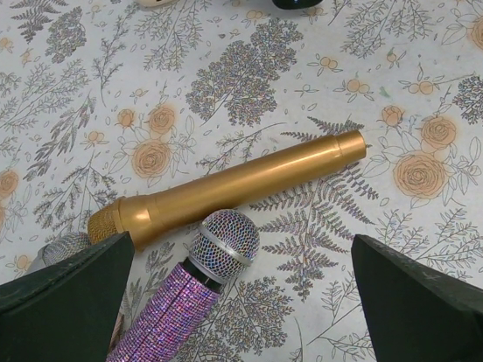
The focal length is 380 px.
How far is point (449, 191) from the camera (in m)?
0.294
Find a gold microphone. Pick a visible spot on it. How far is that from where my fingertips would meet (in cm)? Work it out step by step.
Where the fingertips would meet: pixel (240, 243), depth: about 14.9 cm
Gold microphone: pixel (144, 216), depth: about 29.9 cm
Forward = object depth - fingertip depth = 29.9 - 14.9 = 15.0 cm
Right of the fingertips: about -7.8 cm
Down from the fingertips: about -0.3 cm
Total distance = sqrt(forward^2 + right^2 + down^2) = sqrt(15.0^2 + (-7.8)^2 + (-0.3)^2) = 16.9 cm
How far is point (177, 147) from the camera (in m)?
0.356
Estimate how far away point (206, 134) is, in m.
0.353
